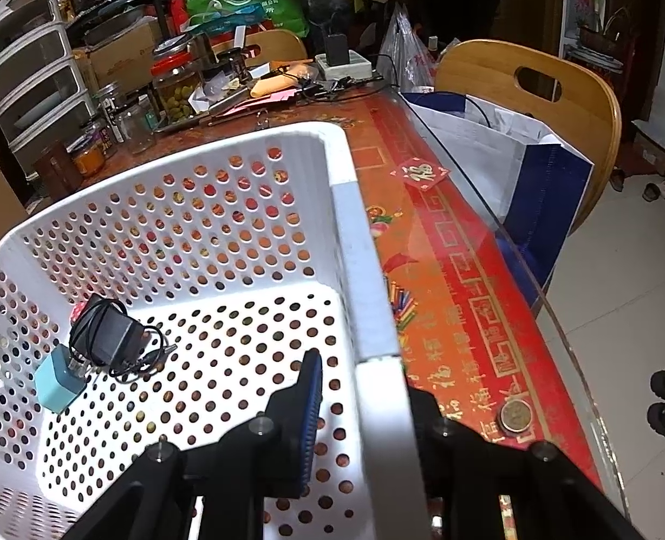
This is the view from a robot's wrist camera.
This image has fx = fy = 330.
does the point at <333, 356> exceed 80 mm in distance from the camera
Yes or no? -> yes
How much distance lies between the point at <595, 199> and the point at <333, 356>, point to point? -> 440 mm
How far away from the viewer does the point at <174, 197> sit? -> 186 mm
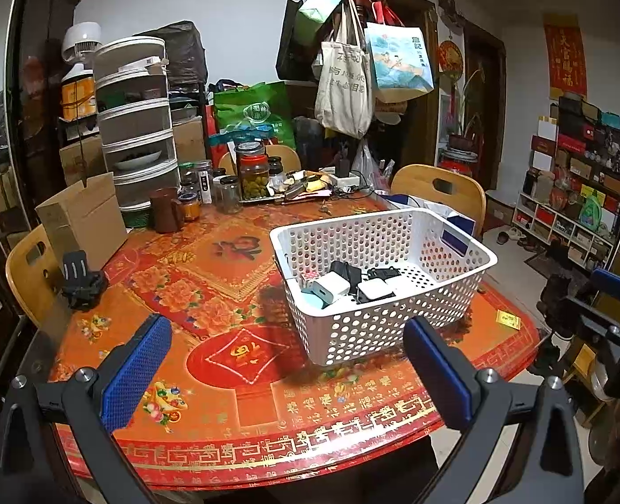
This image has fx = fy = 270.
does the point at <62, 240> exceed 1100 mm in distance from the camera
Yes or no? -> no
How much distance lies between the point at <415, 182> and the point at <217, 160>, point to point? -> 909 mm
How far away from the viewer does the point at <169, 270> sit? -> 549 mm
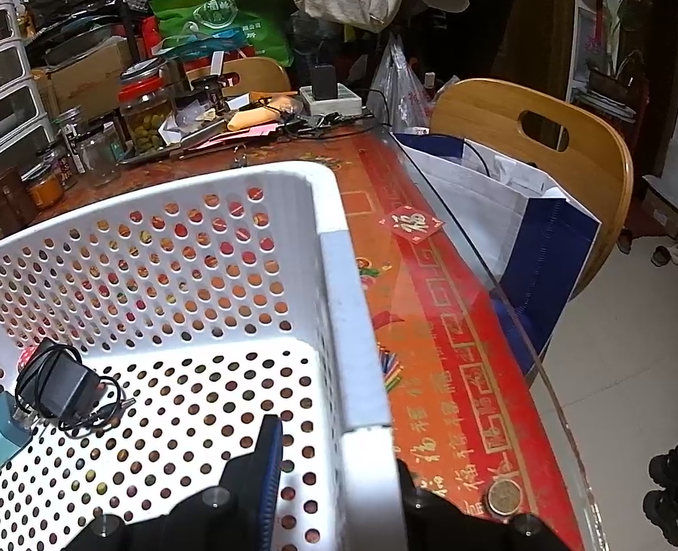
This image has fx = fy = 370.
does the point at <311, 144> exceed 1000 mm in distance from the camera
Yes or no? -> no
How much distance lies between the point at <474, 43> and the point at <592, 458>, point to point? -> 1244 mm
How far away from the viewer does the point at <592, 458> sit? -> 825 mm
